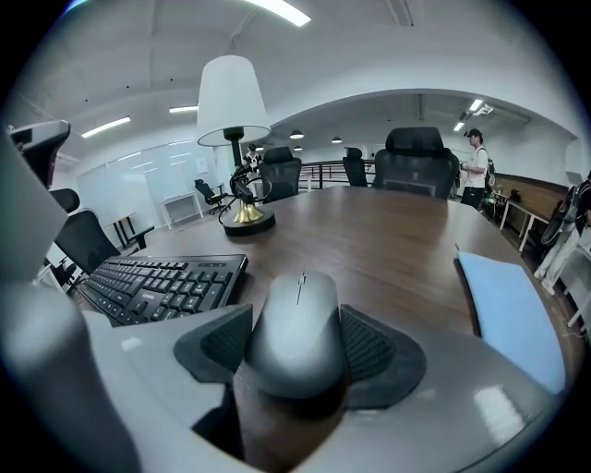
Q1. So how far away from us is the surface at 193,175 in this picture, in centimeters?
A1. The depth is 371.2 centimeters.

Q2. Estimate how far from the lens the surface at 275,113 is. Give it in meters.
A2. Depth: 2.919 meters.

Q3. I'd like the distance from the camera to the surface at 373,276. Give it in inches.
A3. Approximately 6.1 inches.

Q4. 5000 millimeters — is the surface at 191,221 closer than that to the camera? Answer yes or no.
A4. yes

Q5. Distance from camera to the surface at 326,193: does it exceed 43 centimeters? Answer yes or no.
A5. yes

